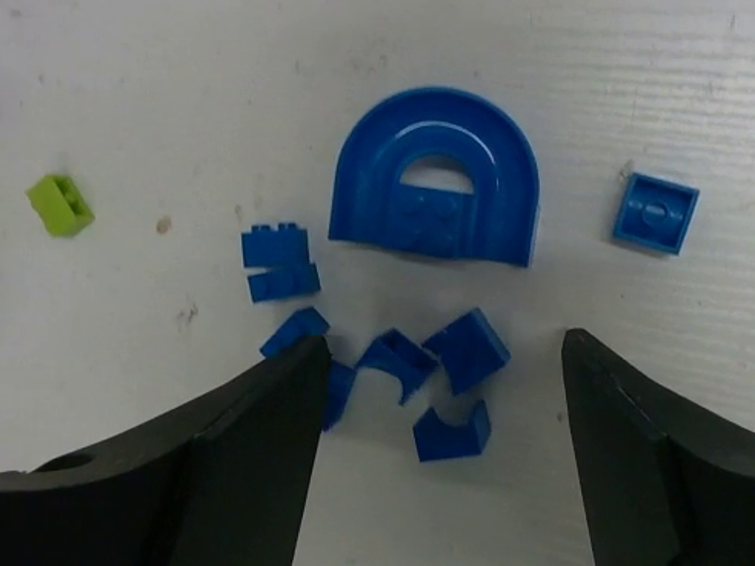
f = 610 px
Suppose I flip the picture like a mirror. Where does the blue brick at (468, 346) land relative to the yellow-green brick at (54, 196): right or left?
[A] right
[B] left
[B] left
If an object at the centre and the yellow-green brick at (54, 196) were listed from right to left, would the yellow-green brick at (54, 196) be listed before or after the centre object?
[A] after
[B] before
[A] after
